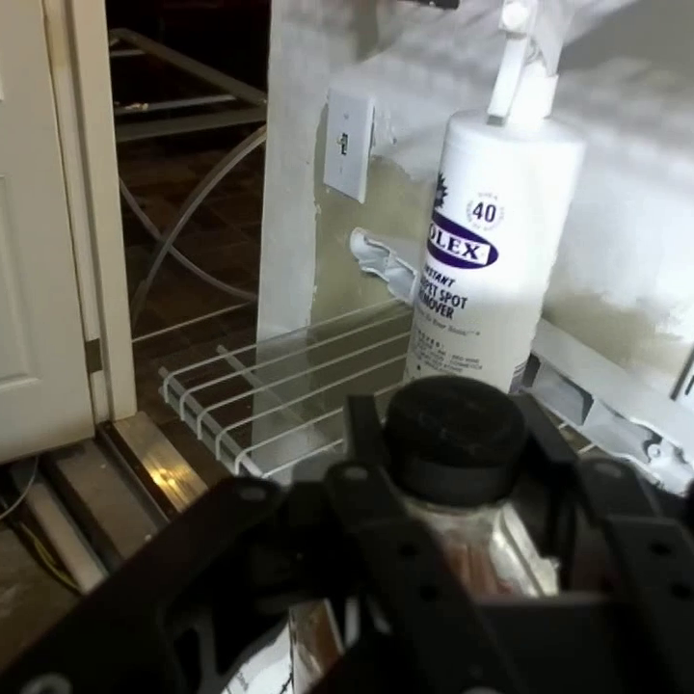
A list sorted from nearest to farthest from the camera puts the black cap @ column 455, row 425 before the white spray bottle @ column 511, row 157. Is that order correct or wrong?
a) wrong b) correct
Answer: b) correct
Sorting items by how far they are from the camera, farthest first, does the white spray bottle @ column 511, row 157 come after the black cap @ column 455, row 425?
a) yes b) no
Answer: b) no
